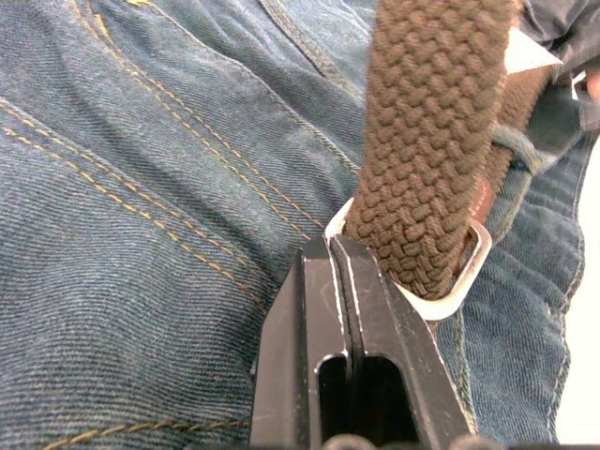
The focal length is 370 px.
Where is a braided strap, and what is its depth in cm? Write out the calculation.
Pixel: (427, 142)
Endpoints: (365, 134), (488, 151)
Apparent size = sqrt((488 - 365)^2 + (151 - 134)^2) = 124 px
Physical size: about 2.7 cm
Distance from the camera = focal length * physical size / apparent size = 370 * 2.7 / 124 = 8.1 cm
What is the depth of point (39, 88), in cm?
10.1
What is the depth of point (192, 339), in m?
0.082
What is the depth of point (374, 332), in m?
0.062
